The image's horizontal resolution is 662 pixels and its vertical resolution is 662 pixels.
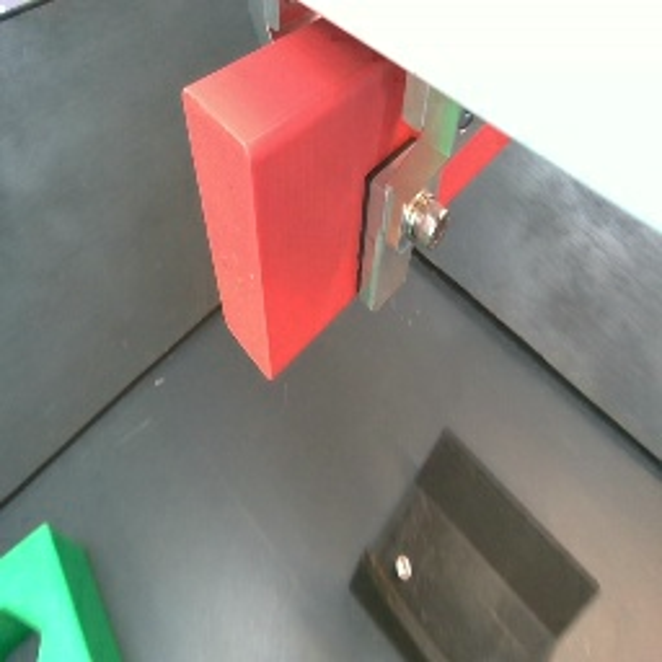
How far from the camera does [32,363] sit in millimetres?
296

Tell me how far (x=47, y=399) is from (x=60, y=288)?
0.064 metres

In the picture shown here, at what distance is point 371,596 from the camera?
26.0cm

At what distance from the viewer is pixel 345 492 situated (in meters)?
0.312

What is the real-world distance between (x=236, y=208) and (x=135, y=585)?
0.847ft

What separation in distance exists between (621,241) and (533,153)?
0.091 m

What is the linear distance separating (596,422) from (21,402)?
1.507 ft

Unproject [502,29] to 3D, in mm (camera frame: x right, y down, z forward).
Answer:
(31, -39, 69)

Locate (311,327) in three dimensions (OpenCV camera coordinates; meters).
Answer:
(-0.004, -0.002, 0.137)

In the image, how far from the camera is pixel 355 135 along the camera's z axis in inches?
4.31

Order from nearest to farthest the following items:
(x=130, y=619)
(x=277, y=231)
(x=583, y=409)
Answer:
1. (x=277, y=231)
2. (x=130, y=619)
3. (x=583, y=409)

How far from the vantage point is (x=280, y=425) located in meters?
0.333

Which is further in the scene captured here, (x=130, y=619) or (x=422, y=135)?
(x=130, y=619)

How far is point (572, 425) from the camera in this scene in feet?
1.127

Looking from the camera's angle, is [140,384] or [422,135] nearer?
[422,135]

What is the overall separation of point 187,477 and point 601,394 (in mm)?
345

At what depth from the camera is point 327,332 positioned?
37.4 centimetres

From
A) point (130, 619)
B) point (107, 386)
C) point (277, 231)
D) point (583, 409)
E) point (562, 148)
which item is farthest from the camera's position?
point (583, 409)

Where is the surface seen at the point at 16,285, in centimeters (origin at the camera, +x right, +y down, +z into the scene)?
(-22.0, -2.6, 28.7)

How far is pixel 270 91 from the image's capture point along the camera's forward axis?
97 millimetres

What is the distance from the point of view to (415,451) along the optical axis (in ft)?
1.078

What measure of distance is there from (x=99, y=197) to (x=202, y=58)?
0.127 metres

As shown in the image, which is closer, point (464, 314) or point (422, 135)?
point (422, 135)
